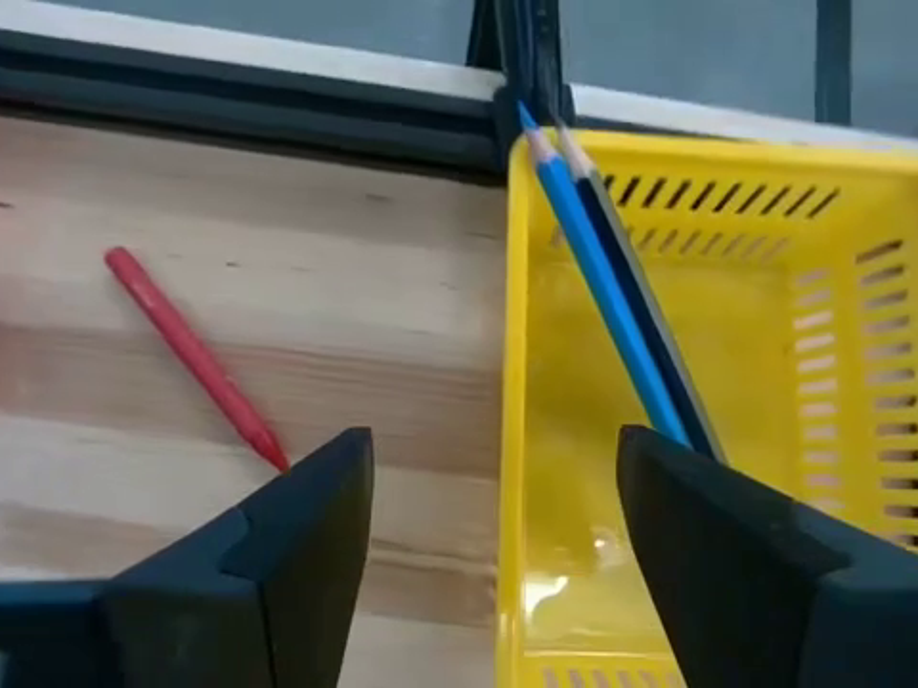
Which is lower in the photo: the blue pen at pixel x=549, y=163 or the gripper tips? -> The gripper tips
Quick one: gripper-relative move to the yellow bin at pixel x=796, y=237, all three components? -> 9.8 centimetres right, 2.0 centimetres up and 9.4 centimetres forward
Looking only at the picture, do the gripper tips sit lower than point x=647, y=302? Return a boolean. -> True
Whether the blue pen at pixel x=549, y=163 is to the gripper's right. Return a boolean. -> True
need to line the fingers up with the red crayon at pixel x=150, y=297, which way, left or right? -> Left
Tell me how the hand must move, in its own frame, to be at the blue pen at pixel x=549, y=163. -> 1.4 centimetres right, 4.5 centimetres up and 5.4 centimetres forward
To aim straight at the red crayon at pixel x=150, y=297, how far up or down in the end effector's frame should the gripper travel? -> 0.3 centimetres up
